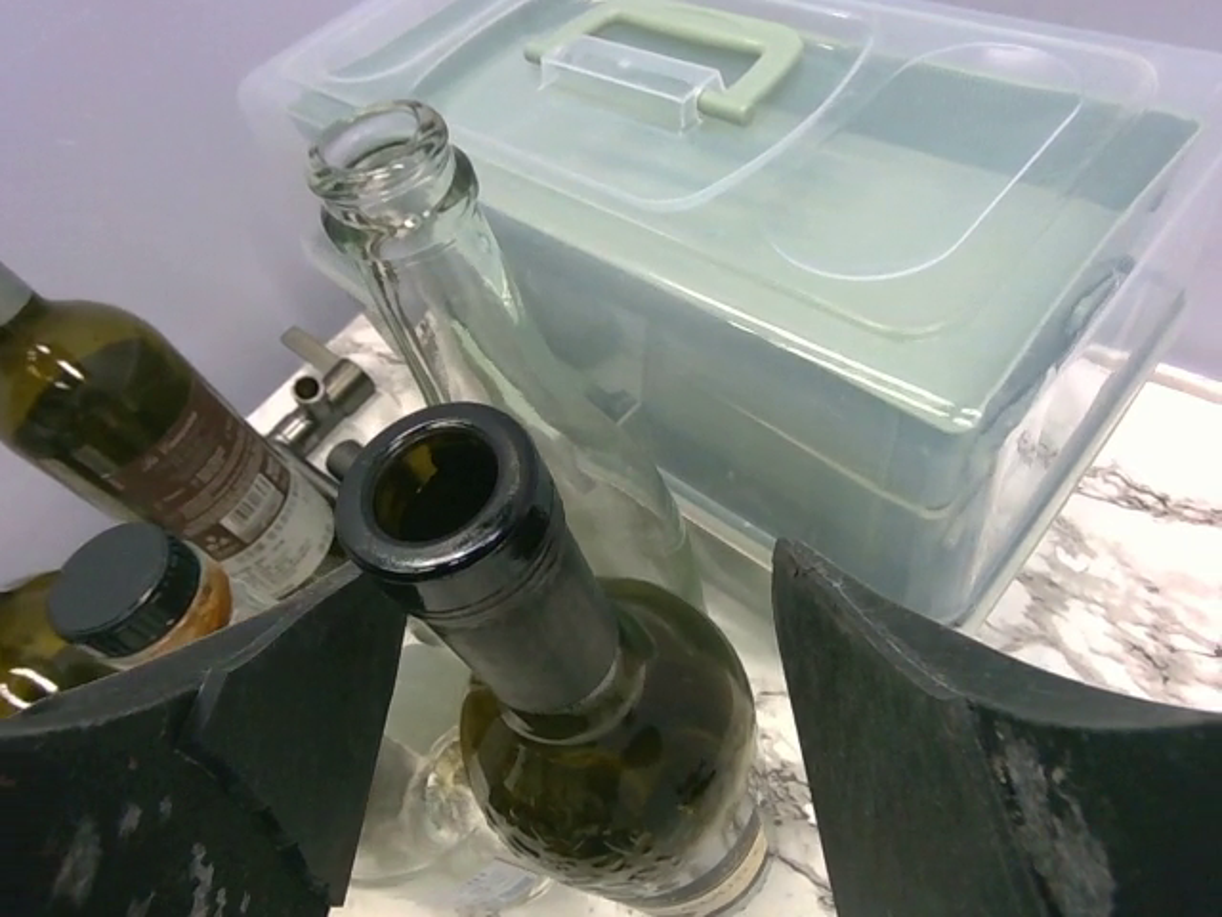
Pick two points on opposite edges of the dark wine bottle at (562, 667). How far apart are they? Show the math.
True size ≈ 6.2 cm
Edge pixels: (460, 722), (684, 603)
Size in pixels = √((684 − 460)² + (722 − 603)²) = 254 px
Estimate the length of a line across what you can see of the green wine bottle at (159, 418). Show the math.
True size ≈ 7.3 cm
Edge pixels: (101, 507), (193, 369)
Size in pixels = √((193 − 101)² + (507 − 369)²) = 166 px
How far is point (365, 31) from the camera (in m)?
0.381
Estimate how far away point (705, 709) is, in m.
0.168
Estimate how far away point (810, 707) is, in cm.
11.9
